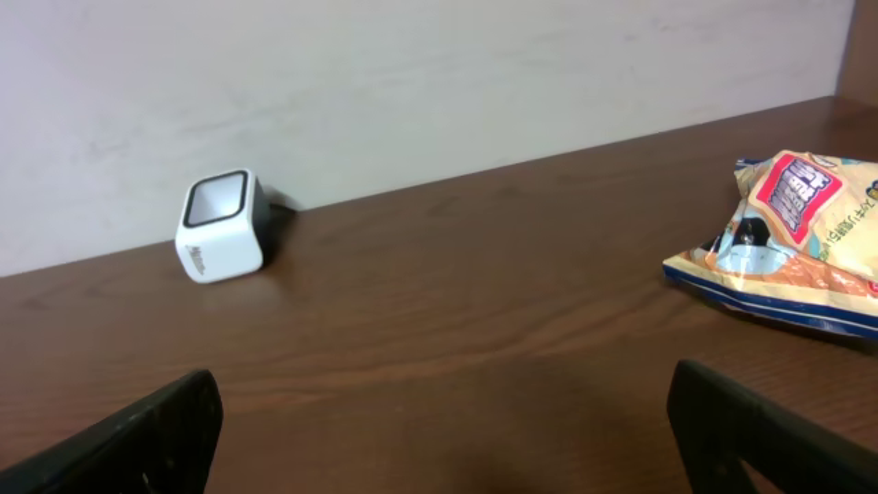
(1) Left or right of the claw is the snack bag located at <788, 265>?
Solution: Should be right.
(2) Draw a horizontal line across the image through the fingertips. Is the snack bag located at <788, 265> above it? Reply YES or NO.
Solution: YES.
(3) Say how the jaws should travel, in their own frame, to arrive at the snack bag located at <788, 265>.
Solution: It's 21.6 centimeters to the right, 5.2 centimeters down and 17.1 centimeters forward in the gripper's frame.
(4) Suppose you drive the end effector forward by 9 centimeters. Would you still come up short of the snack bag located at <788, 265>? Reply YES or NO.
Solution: YES
